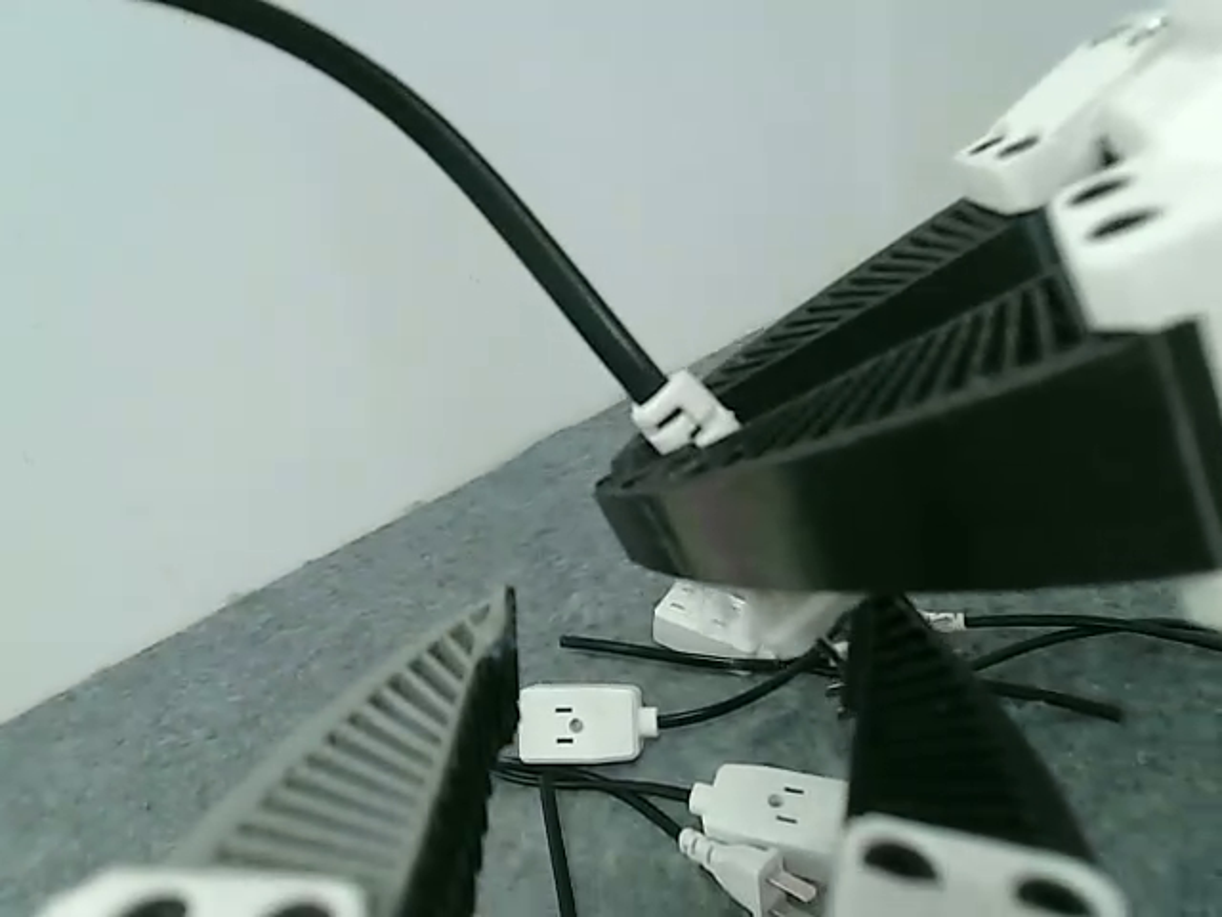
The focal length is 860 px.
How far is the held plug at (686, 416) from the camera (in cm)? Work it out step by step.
True size ≈ 1.1 cm
Opposite edges: (652, 444), (713, 395)
Size in pixels = √((713 − 652)² + (444 − 395)²) = 78 px
Depth = focal length × true size ÷ size in pixels = 860 × 1.1 ÷ 78 = 12.1 cm
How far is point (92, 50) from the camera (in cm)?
39.2
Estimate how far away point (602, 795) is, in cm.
33.7
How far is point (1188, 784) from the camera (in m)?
0.296
